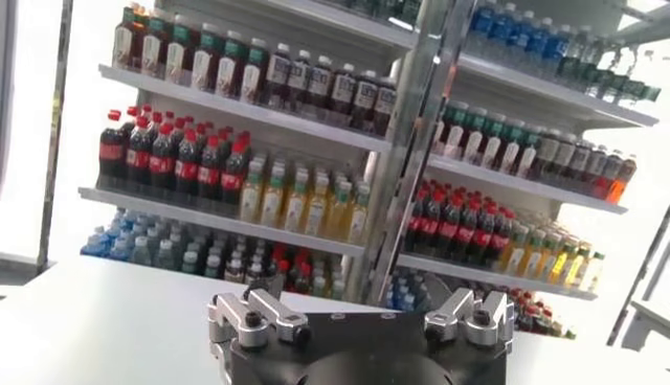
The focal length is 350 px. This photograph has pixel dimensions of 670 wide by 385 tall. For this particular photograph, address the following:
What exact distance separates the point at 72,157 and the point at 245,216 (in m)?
0.921

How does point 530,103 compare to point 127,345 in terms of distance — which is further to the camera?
point 530,103

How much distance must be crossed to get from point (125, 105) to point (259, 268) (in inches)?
35.81

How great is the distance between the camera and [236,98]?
105.5 cm

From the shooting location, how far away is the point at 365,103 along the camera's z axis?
1.115 metres

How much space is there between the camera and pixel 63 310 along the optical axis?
1.419 feet

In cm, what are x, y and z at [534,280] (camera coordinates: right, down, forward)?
(74.2, 30.8, 127.7)

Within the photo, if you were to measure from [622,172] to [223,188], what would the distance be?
144.6cm

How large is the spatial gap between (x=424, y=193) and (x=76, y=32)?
1.484 metres

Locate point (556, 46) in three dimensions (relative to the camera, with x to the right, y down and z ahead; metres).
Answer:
(0.769, -0.526, 1.188)

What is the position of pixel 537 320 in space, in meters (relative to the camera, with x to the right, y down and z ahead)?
(0.779, 0.471, 1.318)

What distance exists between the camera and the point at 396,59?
1231mm

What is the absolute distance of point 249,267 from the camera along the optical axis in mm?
1142

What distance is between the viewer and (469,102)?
1.452m

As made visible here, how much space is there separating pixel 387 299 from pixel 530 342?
0.575m

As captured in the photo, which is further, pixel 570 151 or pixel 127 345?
pixel 570 151

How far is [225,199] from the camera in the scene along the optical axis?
3.569ft

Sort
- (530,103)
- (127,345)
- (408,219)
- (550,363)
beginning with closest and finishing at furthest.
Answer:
(127,345)
(550,363)
(408,219)
(530,103)

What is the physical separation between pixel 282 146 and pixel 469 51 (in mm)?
757

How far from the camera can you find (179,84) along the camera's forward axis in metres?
1.009

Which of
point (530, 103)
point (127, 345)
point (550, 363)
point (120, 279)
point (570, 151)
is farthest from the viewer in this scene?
point (530, 103)

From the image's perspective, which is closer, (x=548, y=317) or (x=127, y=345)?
(x=127, y=345)

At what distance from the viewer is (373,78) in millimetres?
1109
